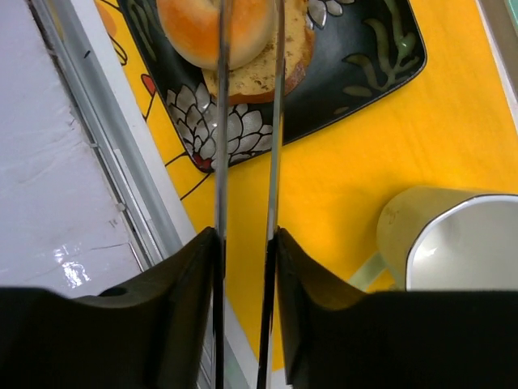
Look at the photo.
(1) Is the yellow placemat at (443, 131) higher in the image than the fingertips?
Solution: yes
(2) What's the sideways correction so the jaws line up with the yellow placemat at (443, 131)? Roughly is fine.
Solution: 6 inches right
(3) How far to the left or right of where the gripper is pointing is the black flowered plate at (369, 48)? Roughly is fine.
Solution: 3 inches right
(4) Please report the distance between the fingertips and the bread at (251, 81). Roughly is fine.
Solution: 5 inches
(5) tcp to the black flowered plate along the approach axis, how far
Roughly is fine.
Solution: 6 inches
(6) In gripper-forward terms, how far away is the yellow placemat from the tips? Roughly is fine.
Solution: 4 inches
